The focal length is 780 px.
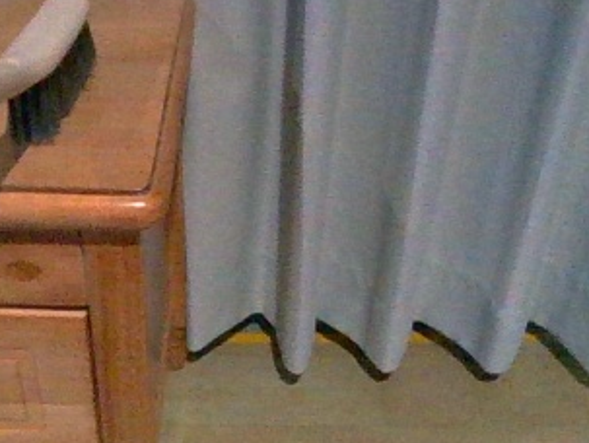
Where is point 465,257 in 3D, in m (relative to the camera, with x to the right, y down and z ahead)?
(0.213, 0.044, 1.004)

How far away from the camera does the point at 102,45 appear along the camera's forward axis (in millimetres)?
650

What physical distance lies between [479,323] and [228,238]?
344 mm

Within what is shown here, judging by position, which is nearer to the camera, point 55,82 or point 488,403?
point 55,82

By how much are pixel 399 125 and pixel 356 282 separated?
238 mm

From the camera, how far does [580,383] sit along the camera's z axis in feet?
3.402

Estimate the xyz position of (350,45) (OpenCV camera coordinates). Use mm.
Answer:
(58, -187, 823)

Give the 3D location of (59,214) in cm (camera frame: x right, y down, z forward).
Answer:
(-14.2, -0.4, 45.4)

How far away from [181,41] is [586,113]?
0.463 m

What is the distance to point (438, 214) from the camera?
95.7 centimetres

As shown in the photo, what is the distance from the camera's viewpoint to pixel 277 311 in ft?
3.400

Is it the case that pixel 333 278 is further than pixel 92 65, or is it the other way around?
pixel 333 278

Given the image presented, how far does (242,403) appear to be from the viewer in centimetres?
98.7

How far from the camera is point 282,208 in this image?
938 mm

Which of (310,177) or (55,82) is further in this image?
(310,177)

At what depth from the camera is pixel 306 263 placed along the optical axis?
90.9 centimetres

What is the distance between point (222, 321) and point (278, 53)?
1.298ft

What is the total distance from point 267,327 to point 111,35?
536 mm

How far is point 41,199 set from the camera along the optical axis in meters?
0.453

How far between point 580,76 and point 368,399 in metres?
0.463

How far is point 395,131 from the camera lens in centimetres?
87.4
